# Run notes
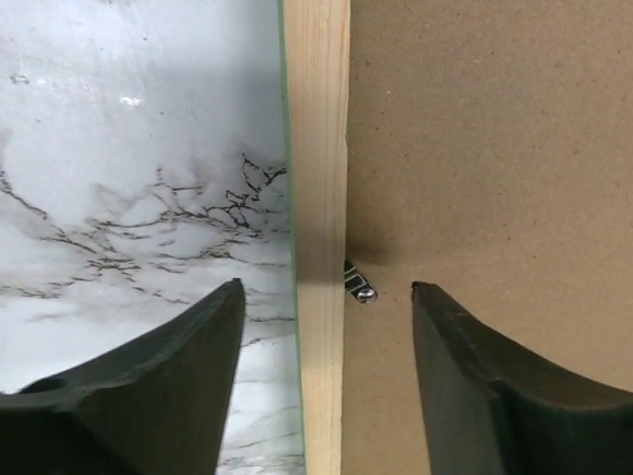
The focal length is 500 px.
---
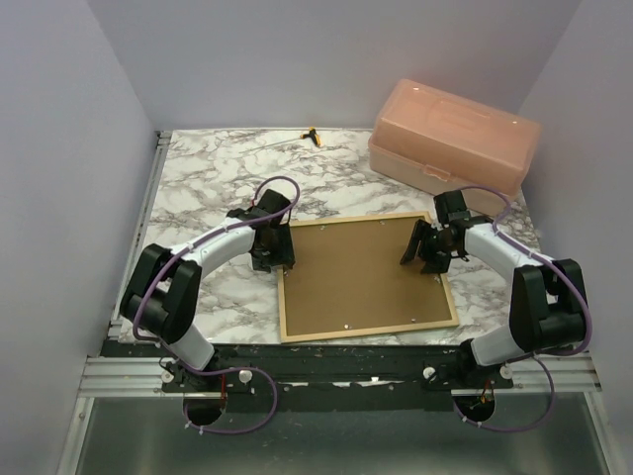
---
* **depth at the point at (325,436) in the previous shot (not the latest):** 21.2 centimetres.
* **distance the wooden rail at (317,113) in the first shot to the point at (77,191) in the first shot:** 7.4 centimetres.
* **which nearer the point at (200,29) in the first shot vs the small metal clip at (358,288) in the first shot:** The point at (200,29) in the first shot.
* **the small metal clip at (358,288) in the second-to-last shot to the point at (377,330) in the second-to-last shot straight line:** 2.4 centimetres.
